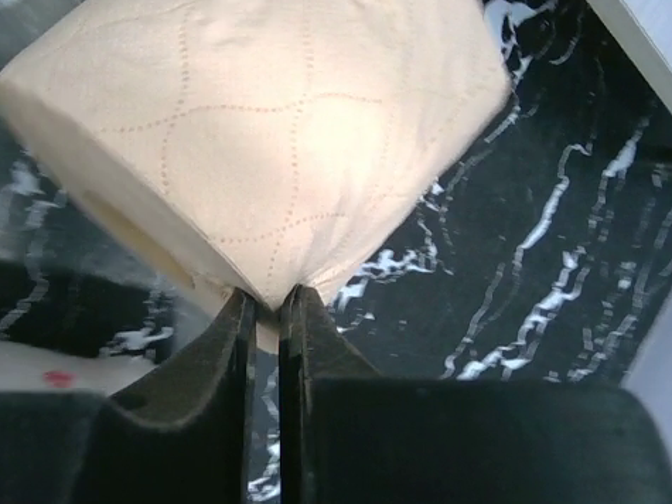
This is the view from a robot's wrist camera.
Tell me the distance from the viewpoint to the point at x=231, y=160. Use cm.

12.3cm

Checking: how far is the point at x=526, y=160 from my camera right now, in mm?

314mm

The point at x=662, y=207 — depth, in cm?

37.7cm

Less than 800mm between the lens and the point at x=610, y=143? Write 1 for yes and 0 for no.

1

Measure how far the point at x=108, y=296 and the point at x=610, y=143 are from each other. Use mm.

295mm

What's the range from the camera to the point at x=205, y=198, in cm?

12.2cm

